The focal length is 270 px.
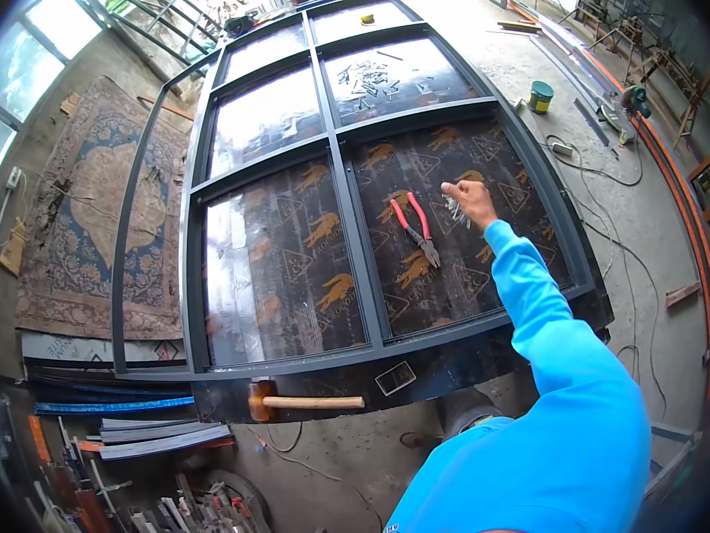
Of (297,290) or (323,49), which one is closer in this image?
(297,290)

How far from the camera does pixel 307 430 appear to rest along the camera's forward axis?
1284 mm

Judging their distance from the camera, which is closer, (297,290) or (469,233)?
(469,233)

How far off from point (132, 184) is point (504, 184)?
1.554 meters

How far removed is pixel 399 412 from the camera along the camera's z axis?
132.1cm

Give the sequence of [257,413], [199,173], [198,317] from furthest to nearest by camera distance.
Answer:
[199,173]
[198,317]
[257,413]

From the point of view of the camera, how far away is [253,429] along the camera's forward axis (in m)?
1.353

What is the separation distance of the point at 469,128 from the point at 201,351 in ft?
3.296

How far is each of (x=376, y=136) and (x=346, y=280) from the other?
42.0cm

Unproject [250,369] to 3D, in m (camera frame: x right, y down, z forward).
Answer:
(-0.271, 0.269, 0.635)

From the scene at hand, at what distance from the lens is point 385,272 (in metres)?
0.631

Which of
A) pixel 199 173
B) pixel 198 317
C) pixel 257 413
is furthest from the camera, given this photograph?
pixel 199 173

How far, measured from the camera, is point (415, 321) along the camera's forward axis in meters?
0.584

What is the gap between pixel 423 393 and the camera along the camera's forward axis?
544mm

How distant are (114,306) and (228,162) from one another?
5.120ft

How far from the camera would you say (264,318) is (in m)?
0.673

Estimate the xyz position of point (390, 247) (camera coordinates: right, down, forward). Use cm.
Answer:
(8.3, -4.6, 64.3)

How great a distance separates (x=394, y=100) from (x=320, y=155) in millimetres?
305

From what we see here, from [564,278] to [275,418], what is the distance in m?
0.801

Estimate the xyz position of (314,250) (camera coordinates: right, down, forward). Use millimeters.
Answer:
(-101, -40, 684)

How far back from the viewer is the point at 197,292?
716 mm

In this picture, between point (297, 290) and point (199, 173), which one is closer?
point (297, 290)

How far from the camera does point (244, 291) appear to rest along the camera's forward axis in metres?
0.704
